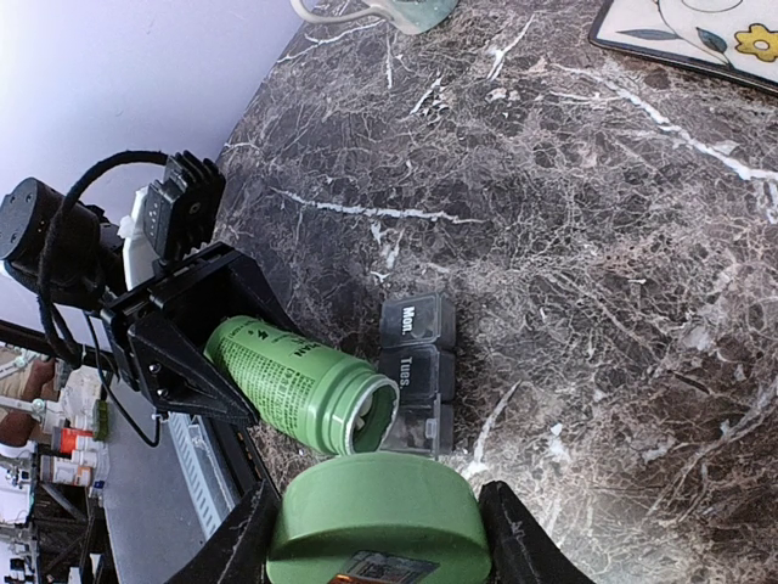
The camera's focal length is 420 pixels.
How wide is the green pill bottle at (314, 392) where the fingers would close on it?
around 0.046 meters
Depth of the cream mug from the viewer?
around 0.323 meters
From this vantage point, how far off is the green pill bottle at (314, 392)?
around 0.176 meters
